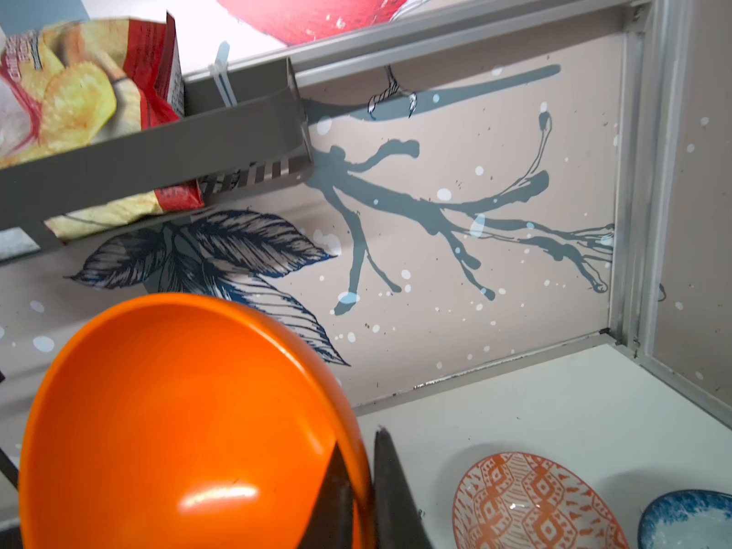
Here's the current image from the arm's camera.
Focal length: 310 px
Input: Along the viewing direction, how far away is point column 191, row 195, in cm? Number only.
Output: 22.3
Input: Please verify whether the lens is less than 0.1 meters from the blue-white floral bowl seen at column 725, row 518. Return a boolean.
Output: False
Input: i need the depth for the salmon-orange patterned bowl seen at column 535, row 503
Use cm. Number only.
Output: 27.9
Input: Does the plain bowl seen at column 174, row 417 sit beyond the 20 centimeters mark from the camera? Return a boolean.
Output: False
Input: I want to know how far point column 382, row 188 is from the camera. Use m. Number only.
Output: 0.396
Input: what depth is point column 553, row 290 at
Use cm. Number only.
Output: 46.9
